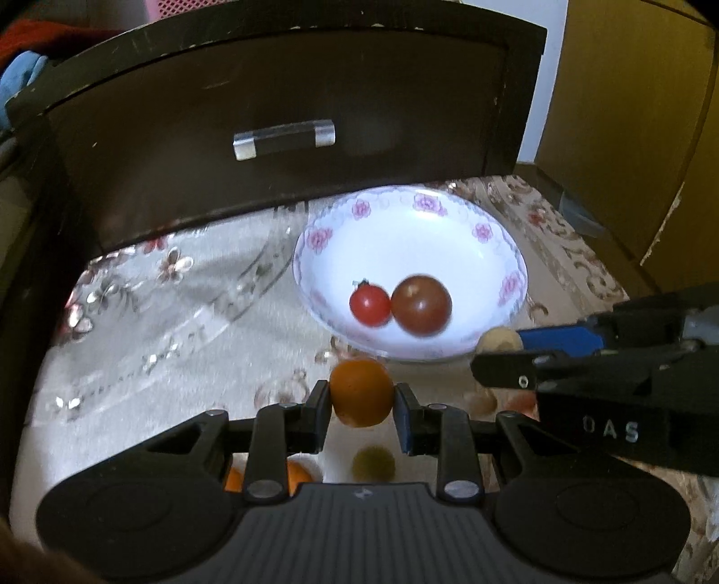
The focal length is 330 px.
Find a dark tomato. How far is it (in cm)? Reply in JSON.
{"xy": [420, 301], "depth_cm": 21.0}
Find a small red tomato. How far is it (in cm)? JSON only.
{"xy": [370, 305], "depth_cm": 22.6}
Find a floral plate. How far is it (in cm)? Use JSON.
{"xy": [383, 236], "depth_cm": 29.4}
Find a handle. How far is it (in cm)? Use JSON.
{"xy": [318, 132], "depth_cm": 25.9}
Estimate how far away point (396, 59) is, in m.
0.233
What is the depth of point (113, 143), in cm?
21.0
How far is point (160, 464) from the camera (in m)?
0.060
